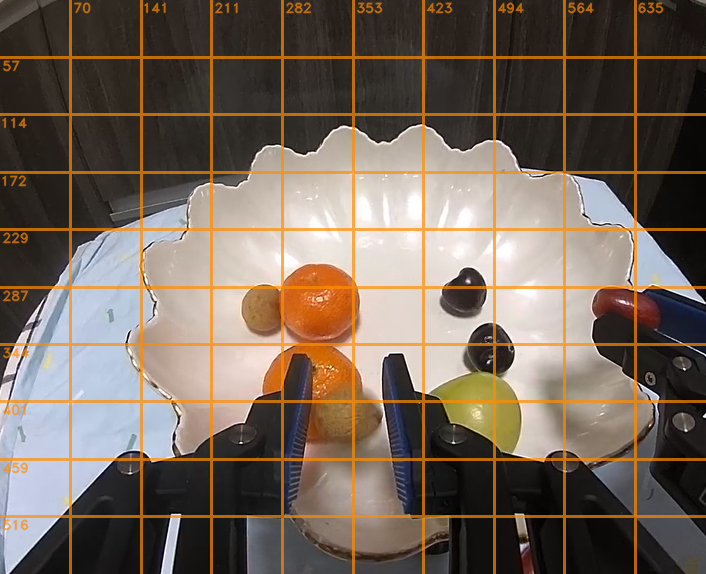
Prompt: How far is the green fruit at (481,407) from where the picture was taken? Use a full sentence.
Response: The scene depth at the green fruit at (481,407) is 14.1 centimeters.

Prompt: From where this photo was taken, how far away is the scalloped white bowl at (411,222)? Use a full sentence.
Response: By my estimate, the scalloped white bowl at (411,222) is 28.0 centimeters from the camera.

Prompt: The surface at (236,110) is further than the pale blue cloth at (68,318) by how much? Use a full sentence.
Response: The range offset of the surface at (236,110) beyond the pale blue cloth at (68,318) is 17.0 centimeters.

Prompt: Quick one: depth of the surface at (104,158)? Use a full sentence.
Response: The range from the camera to the surface at (104,158) is 40.0 centimeters.

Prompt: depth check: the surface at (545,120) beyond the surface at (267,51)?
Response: yes

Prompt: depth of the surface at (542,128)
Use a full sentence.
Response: The camera sees the surface at (542,128) at a depth of 47.7 centimeters.

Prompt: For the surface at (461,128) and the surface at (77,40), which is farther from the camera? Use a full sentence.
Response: Between the surface at (461,128) and the surface at (77,40), the object deeper in the scene is the surface at (461,128).

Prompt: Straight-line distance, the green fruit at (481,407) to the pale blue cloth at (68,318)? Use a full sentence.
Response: The Euclidean distance from the green fruit at (481,407) to the pale blue cloth at (68,318) measures 29.4 centimeters.

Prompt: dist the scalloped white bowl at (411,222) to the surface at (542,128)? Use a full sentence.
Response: Between the scalloped white bowl at (411,222) and the surface at (542,128), the distance is 36.7 centimeters.

